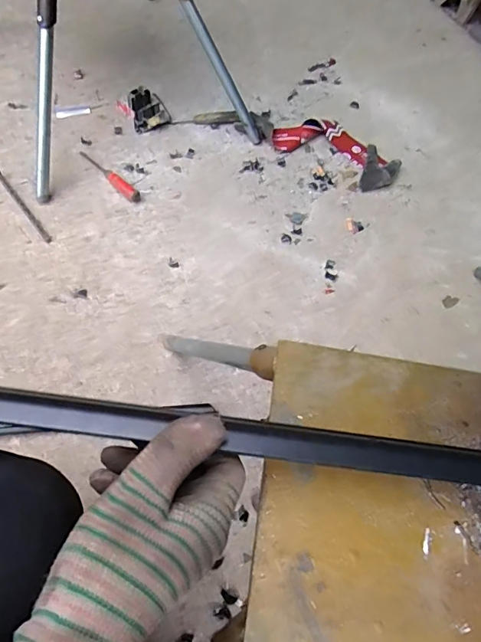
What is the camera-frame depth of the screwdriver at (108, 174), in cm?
97.5
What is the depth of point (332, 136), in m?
1.075
